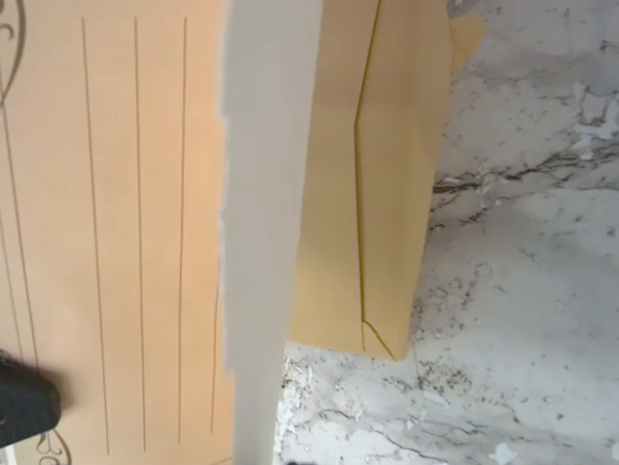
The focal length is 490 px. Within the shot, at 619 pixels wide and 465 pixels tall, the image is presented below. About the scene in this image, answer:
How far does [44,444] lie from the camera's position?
127 millimetres

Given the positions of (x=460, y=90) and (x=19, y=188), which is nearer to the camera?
(x=19, y=188)

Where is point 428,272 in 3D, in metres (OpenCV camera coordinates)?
(0.049, 0.017, 0.248)

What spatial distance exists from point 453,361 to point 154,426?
5.54 inches

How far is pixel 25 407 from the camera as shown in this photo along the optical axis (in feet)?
0.374

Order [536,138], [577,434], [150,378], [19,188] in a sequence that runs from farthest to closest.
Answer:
[536,138] → [577,434] → [150,378] → [19,188]

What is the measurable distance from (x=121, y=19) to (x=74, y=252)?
2.06 inches

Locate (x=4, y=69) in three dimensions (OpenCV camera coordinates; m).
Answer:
(-0.063, -0.032, 0.088)

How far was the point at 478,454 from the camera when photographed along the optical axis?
0.225 meters

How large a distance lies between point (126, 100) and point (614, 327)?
0.634 feet

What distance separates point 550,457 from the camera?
0.708 feet

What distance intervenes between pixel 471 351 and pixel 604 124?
0.098m

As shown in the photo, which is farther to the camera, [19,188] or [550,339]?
[550,339]

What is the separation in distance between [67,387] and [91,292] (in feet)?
0.095

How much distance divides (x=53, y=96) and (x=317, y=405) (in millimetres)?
204

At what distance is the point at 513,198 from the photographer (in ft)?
0.787

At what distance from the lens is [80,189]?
10.5cm

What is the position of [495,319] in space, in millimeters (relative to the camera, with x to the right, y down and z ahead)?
(71, 33, 233)

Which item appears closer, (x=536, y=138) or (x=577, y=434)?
(x=577, y=434)

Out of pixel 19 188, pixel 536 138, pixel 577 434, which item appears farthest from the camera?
pixel 536 138

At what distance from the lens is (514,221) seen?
0.781 ft

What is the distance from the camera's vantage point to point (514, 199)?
0.240 metres

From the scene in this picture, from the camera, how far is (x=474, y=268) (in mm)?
241
